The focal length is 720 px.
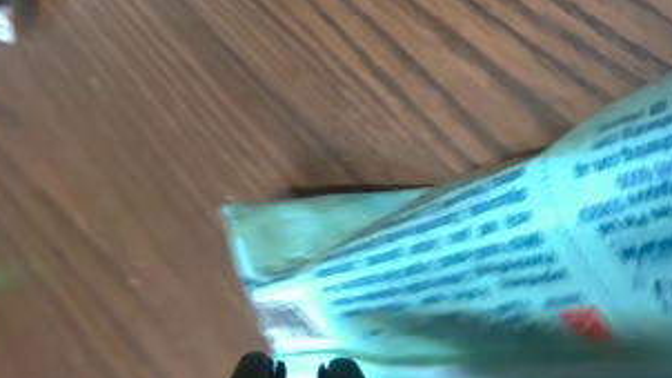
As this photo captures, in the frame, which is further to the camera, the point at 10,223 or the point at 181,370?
the point at 10,223

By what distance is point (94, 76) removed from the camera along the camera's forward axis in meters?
0.204

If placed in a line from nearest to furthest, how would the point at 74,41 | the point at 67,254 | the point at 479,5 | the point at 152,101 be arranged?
1. the point at 479,5
2. the point at 152,101
3. the point at 74,41
4. the point at 67,254

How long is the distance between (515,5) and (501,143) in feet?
0.071

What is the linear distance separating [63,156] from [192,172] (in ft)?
0.240

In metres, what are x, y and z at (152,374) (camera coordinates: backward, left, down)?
(-0.217, 0.054, 0.055)

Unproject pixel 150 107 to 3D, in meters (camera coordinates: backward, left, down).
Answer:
(-0.186, 0.048, -0.021)

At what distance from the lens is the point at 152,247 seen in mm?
201

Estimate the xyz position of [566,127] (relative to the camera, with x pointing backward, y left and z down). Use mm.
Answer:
(-106, -34, -9)

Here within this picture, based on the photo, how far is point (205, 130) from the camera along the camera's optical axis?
17.1 cm

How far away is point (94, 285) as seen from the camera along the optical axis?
233 millimetres

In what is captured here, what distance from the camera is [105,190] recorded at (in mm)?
214

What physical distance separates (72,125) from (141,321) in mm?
64

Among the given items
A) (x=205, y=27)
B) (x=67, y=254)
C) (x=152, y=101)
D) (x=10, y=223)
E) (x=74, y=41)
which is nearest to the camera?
(x=205, y=27)

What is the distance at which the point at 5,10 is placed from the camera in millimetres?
215

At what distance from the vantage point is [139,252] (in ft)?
0.680

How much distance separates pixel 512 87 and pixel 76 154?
0.156 m

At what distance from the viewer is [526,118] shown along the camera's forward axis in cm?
11.1

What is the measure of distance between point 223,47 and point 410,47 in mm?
53

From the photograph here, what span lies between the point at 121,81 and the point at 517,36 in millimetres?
122

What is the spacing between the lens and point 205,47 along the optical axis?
6.46 inches

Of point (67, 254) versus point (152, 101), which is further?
point (67, 254)
